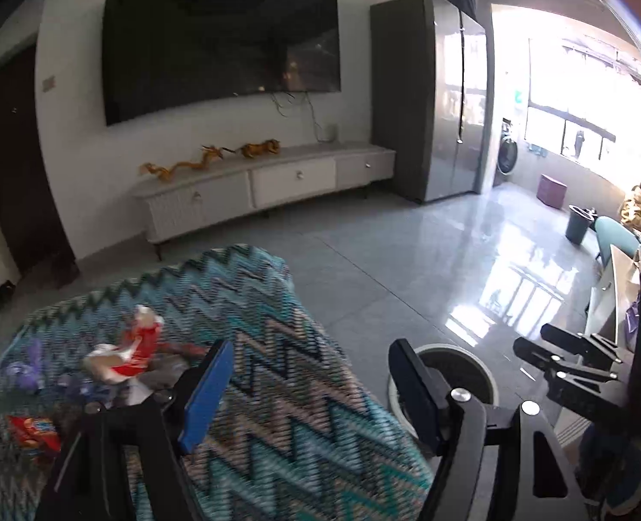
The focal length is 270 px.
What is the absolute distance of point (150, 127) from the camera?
3.718 feet

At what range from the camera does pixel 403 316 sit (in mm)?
966

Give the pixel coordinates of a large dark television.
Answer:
(223, 53)

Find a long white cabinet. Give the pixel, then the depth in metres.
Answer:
(268, 187), 1.493 metres

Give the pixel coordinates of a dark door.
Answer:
(19,172)

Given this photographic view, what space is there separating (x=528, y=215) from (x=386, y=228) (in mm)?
1709

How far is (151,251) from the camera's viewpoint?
1355mm

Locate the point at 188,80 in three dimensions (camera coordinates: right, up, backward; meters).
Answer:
(-0.730, 1.030, -1.101)

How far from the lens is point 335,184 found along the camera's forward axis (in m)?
1.77

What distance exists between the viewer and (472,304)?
100.9 cm

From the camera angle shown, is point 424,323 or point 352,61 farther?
point 352,61

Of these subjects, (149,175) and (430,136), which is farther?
(430,136)

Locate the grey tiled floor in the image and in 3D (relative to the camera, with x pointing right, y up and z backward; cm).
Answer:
[423, 275], at (48.8, -6.7, -118.4)

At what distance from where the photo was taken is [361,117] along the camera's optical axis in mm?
1942

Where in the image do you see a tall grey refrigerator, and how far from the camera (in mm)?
(440, 124), 1603 mm

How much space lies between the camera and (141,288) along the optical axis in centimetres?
37.9

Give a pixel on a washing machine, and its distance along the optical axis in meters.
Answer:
(507, 156), 2.489 meters

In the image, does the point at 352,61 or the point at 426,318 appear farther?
the point at 352,61

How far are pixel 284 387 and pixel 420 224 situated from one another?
1600mm

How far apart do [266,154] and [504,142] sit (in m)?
2.79

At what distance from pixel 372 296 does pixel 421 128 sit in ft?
4.46

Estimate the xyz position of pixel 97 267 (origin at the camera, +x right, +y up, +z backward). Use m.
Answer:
(-1.395, -0.026, -1.223)

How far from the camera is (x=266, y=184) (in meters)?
1.47
